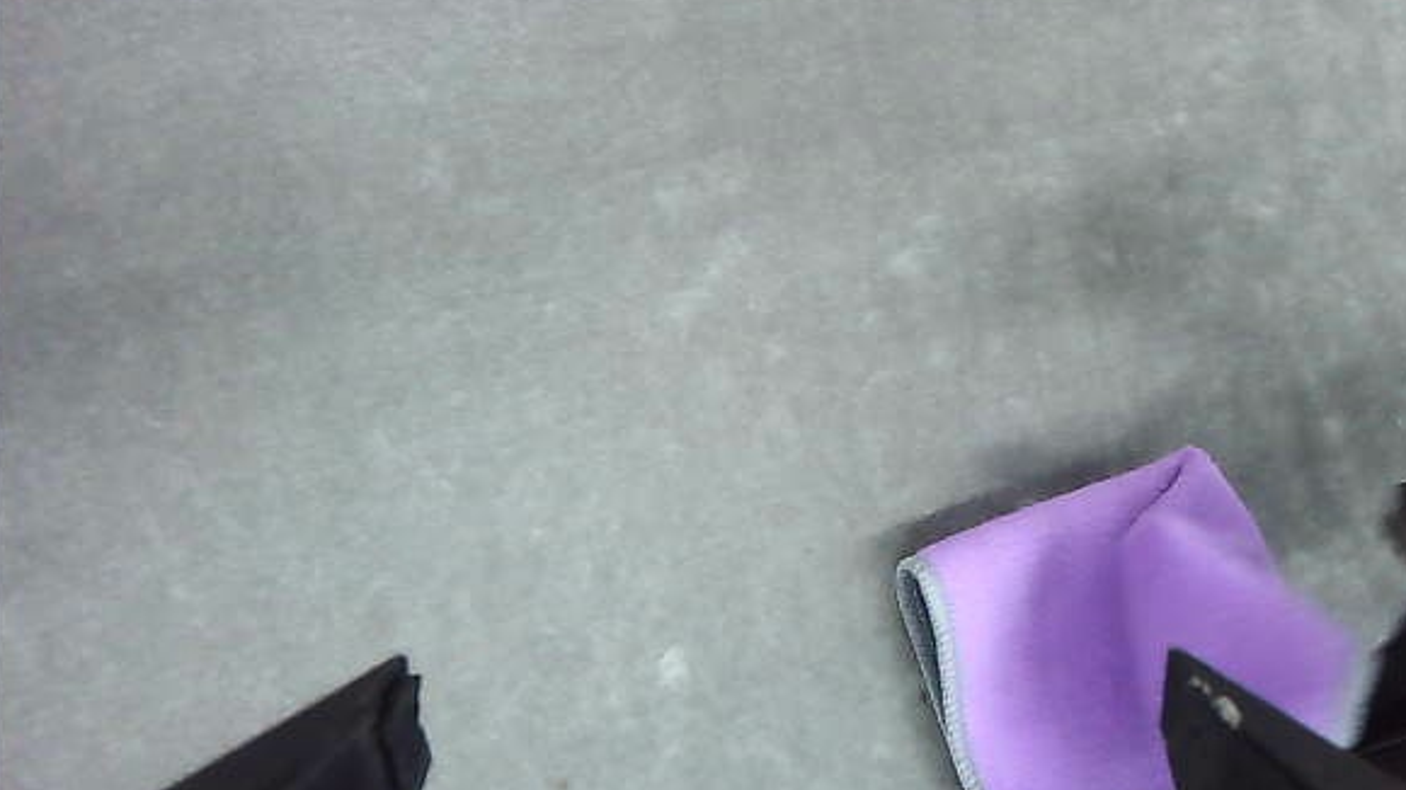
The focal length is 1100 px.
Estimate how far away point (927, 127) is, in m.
0.36
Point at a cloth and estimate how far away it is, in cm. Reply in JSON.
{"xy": [1043, 616], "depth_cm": 33.0}
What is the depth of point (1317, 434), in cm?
40.0
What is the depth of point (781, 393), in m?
0.34
